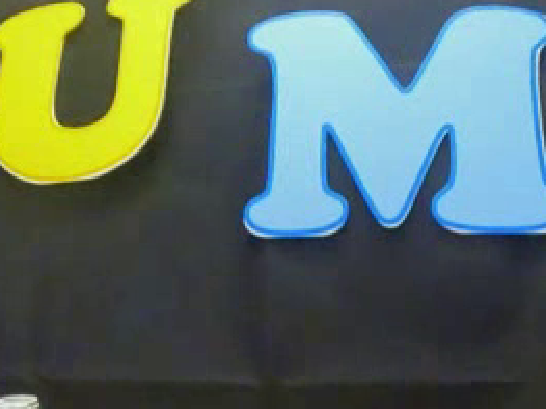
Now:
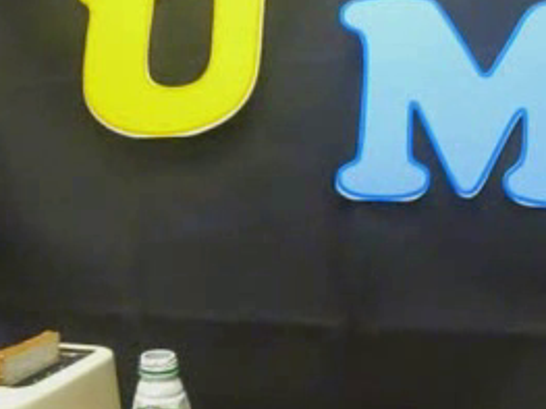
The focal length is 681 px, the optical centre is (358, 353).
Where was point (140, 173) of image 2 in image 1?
[46, 223]
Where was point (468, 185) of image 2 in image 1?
[391, 214]
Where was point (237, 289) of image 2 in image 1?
[141, 343]
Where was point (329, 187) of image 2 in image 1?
[239, 225]
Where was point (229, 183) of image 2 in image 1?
[136, 228]
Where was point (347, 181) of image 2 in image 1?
[257, 217]
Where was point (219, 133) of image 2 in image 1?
[124, 173]
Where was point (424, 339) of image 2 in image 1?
[350, 392]
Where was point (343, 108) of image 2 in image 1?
[254, 138]
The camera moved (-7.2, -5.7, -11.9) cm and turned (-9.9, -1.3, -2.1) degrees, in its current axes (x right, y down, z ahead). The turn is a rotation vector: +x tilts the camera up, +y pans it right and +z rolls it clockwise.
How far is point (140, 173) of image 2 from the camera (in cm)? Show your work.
Match in image 1: (46, 223)
Lens distortion: too large to triangulate
Depth ≈ 84.7 cm
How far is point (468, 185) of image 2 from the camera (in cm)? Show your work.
Match in image 1: (391, 214)
Lens distortion: too large to triangulate
Depth ≈ 77.8 cm
